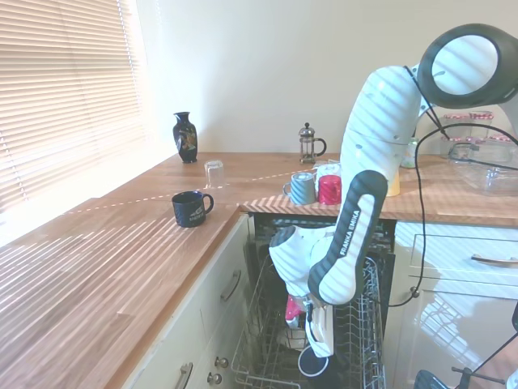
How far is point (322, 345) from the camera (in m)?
0.661
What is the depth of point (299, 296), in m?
0.694
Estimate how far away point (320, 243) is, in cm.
65.2
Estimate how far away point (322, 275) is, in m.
0.572
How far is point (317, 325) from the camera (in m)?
0.662
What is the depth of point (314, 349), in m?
0.669
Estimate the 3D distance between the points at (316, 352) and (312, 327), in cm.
6.2
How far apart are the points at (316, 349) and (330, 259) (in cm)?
23.1
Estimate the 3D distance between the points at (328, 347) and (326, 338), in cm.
1.7
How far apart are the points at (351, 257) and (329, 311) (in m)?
0.270
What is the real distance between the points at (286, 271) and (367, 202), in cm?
23.9
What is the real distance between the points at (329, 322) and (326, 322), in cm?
2.9
